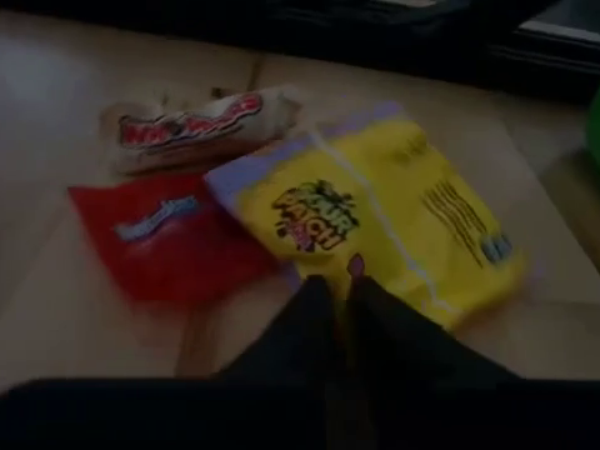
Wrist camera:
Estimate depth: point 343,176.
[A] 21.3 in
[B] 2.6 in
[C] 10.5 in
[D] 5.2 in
D
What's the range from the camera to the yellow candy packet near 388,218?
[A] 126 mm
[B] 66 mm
A
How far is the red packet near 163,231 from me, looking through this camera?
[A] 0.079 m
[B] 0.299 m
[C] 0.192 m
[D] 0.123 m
D
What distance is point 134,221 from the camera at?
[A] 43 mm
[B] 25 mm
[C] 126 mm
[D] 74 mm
C
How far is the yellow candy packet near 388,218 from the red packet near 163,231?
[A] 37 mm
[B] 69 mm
B
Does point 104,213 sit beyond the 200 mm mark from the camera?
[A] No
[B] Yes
A
